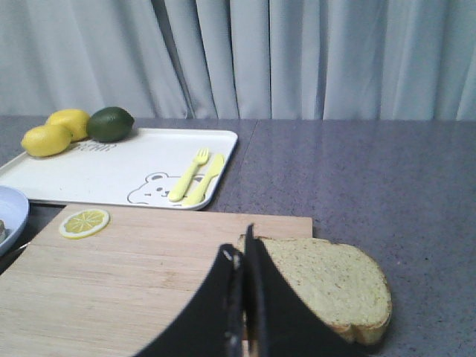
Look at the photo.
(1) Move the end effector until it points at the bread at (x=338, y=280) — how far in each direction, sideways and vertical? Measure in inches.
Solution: right 3.5 inches and down 5.6 inches
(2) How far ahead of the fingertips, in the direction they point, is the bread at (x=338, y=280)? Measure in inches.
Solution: 7.2 inches
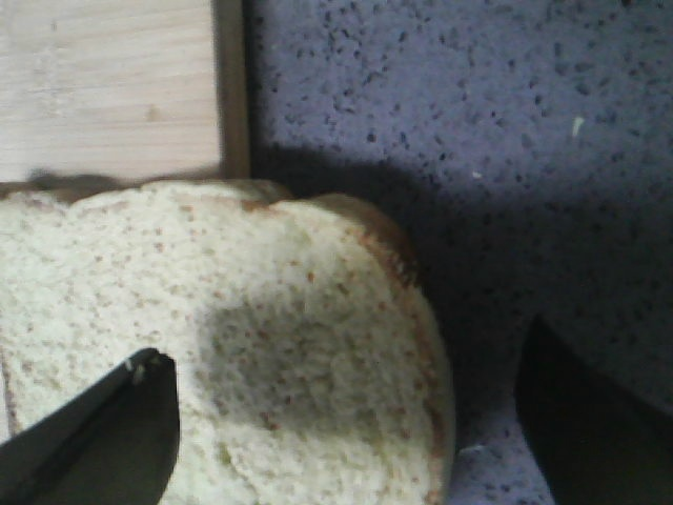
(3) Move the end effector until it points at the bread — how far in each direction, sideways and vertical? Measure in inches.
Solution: left 0.6 inches and up 0.4 inches
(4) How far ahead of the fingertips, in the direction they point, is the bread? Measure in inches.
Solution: 0.6 inches
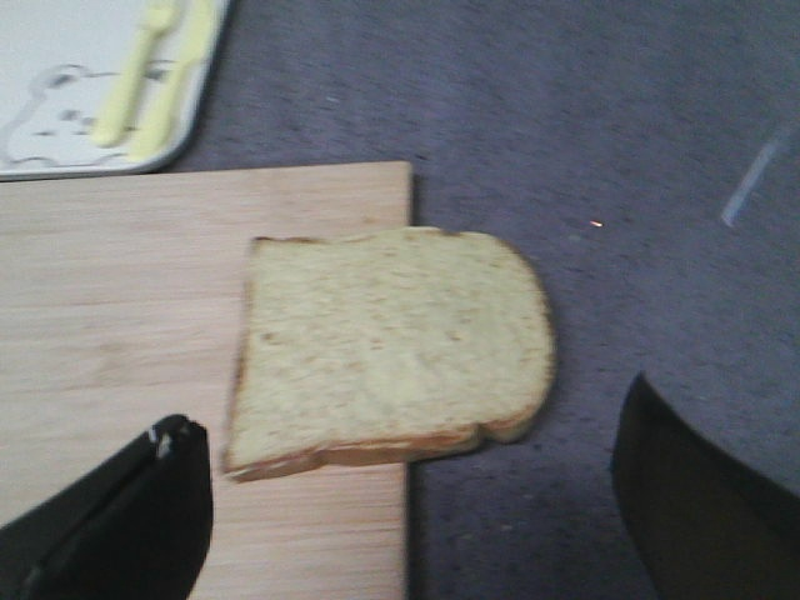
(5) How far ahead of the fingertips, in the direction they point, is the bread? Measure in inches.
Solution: 6.1 inches
